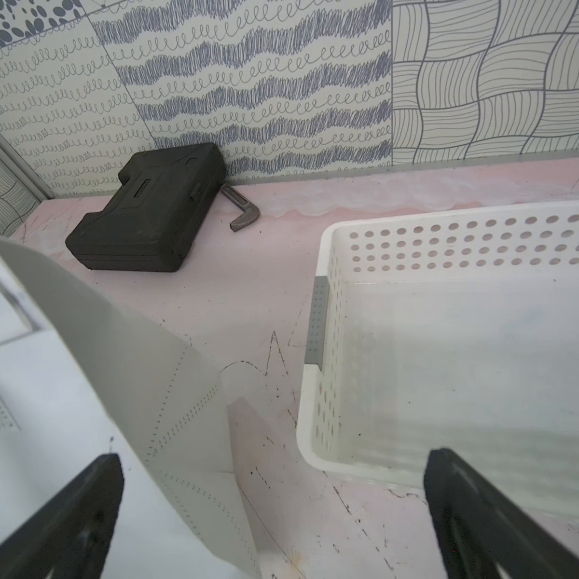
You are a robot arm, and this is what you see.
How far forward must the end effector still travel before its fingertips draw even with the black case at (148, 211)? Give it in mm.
Around 409 mm.

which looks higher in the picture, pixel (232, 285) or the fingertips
Pixel (232, 285).

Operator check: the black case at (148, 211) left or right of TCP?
Left.

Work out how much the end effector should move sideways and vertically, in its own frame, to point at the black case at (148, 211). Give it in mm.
Left 184 mm / down 37 mm.

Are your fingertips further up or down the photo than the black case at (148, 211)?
Down.

